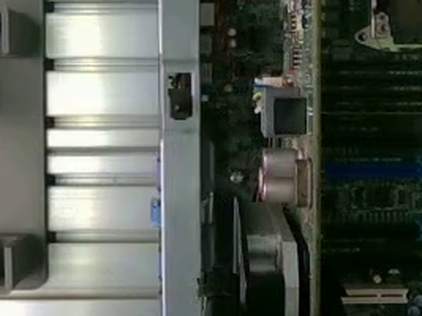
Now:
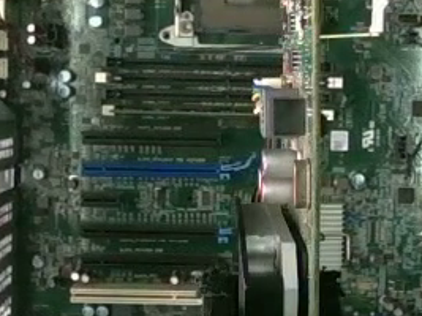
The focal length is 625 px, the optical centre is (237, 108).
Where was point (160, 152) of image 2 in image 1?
[356, 152]
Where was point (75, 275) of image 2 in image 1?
hidden
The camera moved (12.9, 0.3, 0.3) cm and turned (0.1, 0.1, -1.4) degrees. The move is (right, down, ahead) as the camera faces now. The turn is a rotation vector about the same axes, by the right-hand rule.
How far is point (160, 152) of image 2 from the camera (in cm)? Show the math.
Match in image 1: (356, 152)
Lens distortion: small
Corrected for the turn = (356, 152) rotated by (-0.1, -0.1, 1.4) degrees = (354, 156)
Disparity in x = 354 − 160 = 194 px
Pixels from centre = 354 − 237 = 117 px
Depth = (focal length × move right − pixels from centre × move ahead) ÷ disparity = (625 × 12.9 − 117 × 0.3) ÷ 194 = (8062.5 − 35.1) ÷ 194 = 8027.4 ÷ 194 = 41.4 cm
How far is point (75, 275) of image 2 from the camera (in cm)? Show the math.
Match in image 1: hidden, so can't triangulate
Depth ≈ 40.3 cm
